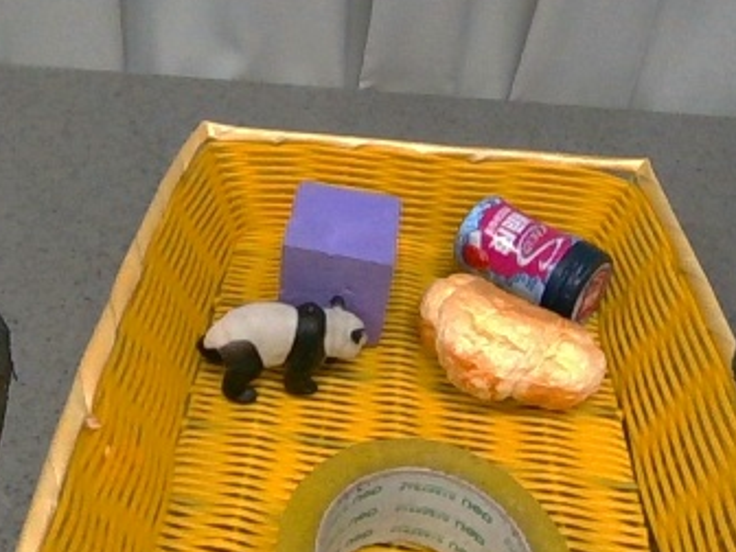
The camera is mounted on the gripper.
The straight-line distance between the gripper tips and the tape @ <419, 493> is 288 millimetres.
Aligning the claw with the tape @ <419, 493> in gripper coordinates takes 46 millimetres right and 230 millimetres down.
